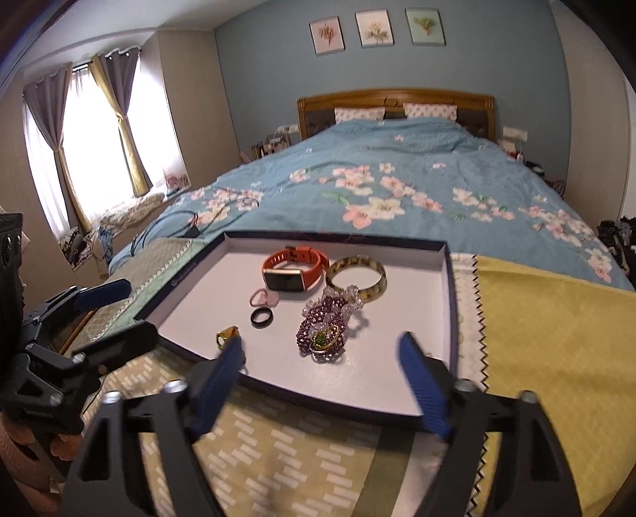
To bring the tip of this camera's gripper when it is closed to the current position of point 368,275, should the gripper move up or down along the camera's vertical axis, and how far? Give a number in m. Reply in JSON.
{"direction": "up", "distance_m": 0.037}

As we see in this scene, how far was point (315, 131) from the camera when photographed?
2.036 metres

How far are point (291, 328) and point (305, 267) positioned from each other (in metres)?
0.091

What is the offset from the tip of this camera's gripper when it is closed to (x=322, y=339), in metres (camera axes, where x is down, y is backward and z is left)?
(0.014, -0.058, -0.001)

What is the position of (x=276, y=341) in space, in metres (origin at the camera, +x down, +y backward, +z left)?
(0.058, -0.205, 0.037)

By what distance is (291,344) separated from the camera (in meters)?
0.201

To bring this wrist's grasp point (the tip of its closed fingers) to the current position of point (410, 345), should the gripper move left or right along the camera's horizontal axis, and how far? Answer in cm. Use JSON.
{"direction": "right", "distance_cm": 3.6}

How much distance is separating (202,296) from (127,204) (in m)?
2.366

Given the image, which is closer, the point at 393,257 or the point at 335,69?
the point at 393,257

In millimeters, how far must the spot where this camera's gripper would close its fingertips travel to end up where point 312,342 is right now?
62

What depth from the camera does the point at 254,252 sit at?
0.329 m

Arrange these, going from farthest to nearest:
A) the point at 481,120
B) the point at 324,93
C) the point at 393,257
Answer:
1. the point at 324,93
2. the point at 481,120
3. the point at 393,257

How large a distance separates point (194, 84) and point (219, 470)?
2987 millimetres

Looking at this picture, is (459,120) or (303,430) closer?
(303,430)

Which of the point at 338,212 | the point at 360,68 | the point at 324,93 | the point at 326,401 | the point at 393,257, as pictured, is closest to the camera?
the point at 326,401

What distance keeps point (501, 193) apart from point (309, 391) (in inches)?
34.13

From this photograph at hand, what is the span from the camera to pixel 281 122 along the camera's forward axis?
7.280 ft

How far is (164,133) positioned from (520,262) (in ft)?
9.312

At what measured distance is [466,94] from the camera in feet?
4.281

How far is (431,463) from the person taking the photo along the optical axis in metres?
0.105

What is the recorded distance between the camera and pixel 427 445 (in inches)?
4.59

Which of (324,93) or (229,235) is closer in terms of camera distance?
(229,235)

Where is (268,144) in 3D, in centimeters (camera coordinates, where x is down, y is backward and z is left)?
(-137.0, -226.8, 53.0)

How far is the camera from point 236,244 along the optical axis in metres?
0.339

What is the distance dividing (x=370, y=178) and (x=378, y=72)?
174.4cm

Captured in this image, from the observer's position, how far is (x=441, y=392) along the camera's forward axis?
65 mm

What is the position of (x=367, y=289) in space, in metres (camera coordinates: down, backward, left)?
(0.013, -0.225, -0.045)
